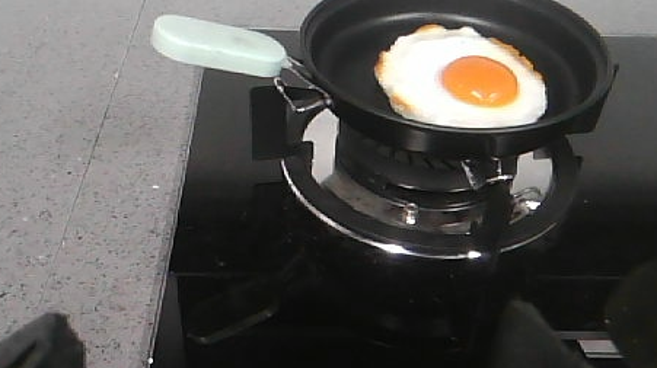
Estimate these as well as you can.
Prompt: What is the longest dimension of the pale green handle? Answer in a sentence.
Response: The longest measurement of the pale green handle is around 2.5 inches.

